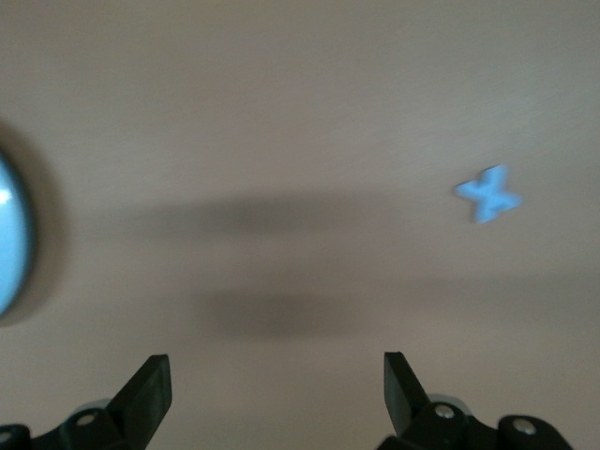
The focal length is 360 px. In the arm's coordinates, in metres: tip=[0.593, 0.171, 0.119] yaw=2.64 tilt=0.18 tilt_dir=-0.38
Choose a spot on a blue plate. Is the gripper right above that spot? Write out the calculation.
Blue plate: at (15, 211)
Where the gripper would land: (313, 282)
Offset right in the image ≈ -0.247 m
Offset up in the image ≈ 0.056 m
Image right, in the arm's axes = (cos(yaw), sin(yaw)) = (cos(2.64), sin(2.64)) = (-0.877, 0.481)
Image up, in the arm's axes = (-sin(yaw), cos(yaw)) = (-0.481, -0.877)
Move = offset right × image right + offset up × image up = -0.247 × (-0.877, 0.481) + 0.056 × (-0.481, -0.877) = (0.190, -0.168) m
Target = tip + move = (0.593, 0.171) + (0.190, -0.168) = (0.783, 0.003) m
Length of the move = √(0.190² + (-0.168)²) = 0.254 m
Lined up (within 0.02 m)? 0.254 ≥ 0.02, so no
